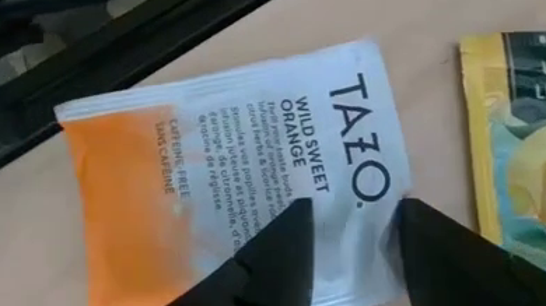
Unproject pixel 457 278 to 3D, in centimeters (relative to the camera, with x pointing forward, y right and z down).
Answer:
(7.1, 2.9, 2.0)

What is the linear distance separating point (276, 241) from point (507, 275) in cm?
3.8

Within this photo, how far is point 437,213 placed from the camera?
0.093 meters

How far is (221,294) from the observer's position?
0.065m

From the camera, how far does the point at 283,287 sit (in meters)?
0.067

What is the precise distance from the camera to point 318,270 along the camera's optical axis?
99 mm

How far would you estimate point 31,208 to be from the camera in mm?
110

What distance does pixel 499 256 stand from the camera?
0.072 m

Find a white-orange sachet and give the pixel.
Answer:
(244, 182)

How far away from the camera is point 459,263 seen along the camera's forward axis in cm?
7.1

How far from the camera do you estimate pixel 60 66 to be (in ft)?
0.377

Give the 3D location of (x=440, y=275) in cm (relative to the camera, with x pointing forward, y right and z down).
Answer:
(7.8, 2.9, 2.2)
